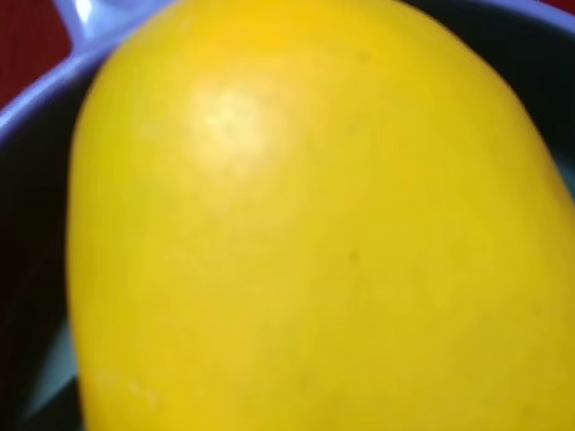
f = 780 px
Depth of the spot at pixel (189, 369) from the viewer?
approximately 69 mm
I want the depth gap: how far behind the spot at pixel (460, 374) is the spot at pixel (517, 5)?
approximately 51 mm
What's the straight distance from the spot at pixel (240, 376) over to the spot at pixel (337, 377)?
approximately 8 mm
